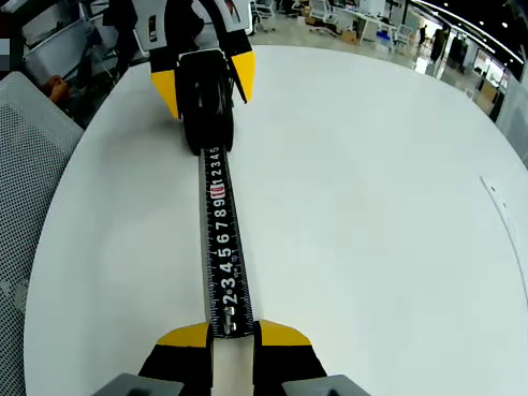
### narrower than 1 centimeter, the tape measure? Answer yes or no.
no

